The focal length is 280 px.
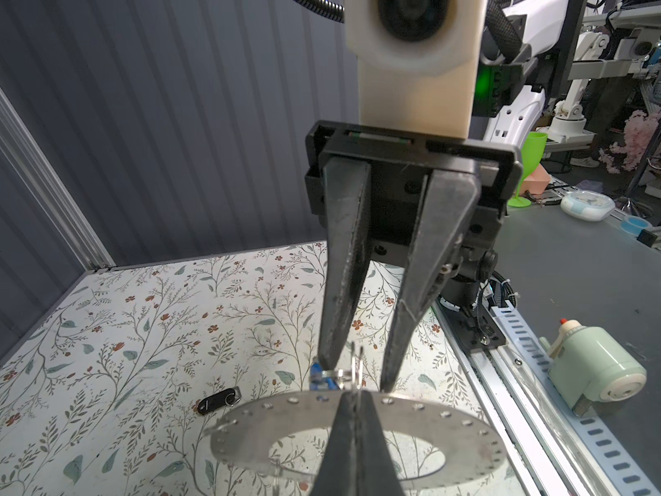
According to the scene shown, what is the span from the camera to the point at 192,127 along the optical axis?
591 millimetres

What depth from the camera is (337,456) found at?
2.65 inches

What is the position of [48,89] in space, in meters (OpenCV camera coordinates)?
(-0.503, -0.266, 0.549)

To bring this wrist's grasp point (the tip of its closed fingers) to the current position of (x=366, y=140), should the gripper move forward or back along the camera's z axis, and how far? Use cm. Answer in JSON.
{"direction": "forward", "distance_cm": 3.7}

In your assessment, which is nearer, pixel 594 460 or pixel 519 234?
pixel 594 460

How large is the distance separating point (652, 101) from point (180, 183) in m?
2.78

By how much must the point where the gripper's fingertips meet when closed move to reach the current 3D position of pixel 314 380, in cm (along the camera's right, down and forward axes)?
(-1.3, -0.6, 0.7)

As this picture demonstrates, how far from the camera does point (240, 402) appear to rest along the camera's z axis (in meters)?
0.39

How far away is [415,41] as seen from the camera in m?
0.08

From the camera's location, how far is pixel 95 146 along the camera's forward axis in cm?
60.4

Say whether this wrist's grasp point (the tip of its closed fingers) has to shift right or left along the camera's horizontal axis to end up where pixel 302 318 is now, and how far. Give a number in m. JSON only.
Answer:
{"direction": "left", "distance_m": 0.054}

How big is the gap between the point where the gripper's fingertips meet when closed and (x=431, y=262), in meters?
0.06

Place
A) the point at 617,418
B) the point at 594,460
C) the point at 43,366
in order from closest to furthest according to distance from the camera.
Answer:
the point at 594,460, the point at 617,418, the point at 43,366

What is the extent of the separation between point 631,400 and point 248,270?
645 mm

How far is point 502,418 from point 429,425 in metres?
0.33

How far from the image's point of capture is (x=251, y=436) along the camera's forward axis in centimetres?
11.3

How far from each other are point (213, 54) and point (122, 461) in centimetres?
59.3

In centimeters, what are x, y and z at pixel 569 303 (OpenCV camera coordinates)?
(41.6, 8.9, 44.8)

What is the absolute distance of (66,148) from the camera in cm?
60.4

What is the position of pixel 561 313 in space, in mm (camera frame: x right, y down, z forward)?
(389, 102, 434)

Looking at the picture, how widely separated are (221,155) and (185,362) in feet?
1.28

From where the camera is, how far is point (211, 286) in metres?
0.59

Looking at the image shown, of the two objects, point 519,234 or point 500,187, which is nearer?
point 500,187

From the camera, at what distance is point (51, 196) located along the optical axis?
63.1 cm

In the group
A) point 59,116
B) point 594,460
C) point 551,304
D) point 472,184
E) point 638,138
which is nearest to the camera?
point 472,184

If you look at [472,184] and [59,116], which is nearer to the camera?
[472,184]

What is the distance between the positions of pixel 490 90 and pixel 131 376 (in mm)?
563
